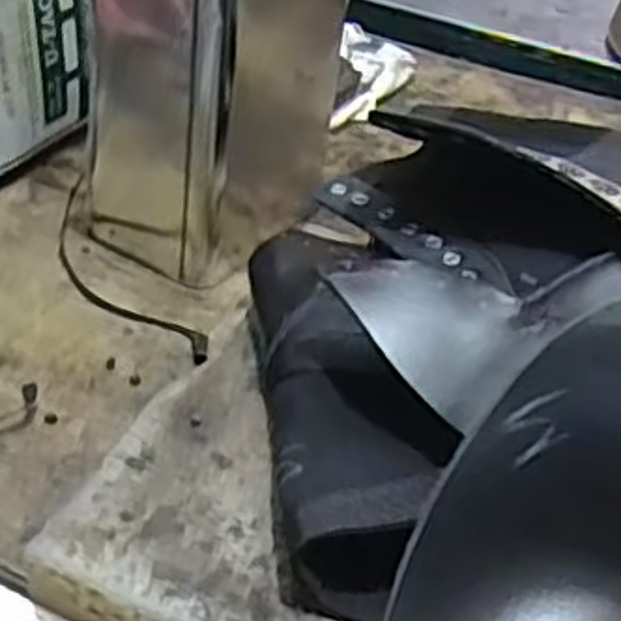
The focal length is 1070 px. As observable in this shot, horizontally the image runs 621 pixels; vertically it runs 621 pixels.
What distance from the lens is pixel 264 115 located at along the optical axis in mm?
679

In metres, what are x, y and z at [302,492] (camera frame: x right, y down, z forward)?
(-0.004, 0.080, 0.470)

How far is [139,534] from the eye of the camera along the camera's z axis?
47.6 centimetres

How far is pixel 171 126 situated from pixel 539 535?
0.500 metres

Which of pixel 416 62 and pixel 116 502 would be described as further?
pixel 416 62

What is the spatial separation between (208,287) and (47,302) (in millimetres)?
105

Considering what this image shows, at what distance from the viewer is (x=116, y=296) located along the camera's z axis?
68.1 centimetres

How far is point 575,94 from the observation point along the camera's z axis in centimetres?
97.4

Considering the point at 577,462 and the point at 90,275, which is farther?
the point at 90,275

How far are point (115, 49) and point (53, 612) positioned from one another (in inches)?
14.09

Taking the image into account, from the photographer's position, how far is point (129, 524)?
48.0 centimetres

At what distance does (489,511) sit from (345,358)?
0.266 meters

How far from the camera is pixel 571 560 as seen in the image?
0.860 ft

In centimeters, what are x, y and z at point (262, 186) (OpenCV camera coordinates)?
(-3.4, -8.9, 75.8)

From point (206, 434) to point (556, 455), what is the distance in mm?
288

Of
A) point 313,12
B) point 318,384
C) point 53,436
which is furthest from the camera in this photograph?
point 313,12

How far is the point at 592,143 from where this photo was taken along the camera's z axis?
56.3 cm

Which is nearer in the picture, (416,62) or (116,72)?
(116,72)

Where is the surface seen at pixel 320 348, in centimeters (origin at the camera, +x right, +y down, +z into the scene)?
(0.5, 1.9, 53.1)

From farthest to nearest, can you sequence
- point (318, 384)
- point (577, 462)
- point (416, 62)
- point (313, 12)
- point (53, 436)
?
point (416, 62) → point (313, 12) → point (53, 436) → point (318, 384) → point (577, 462)

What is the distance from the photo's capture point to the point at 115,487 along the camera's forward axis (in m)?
0.495

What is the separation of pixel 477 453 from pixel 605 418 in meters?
0.033

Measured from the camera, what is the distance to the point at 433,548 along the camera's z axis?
0.258 metres
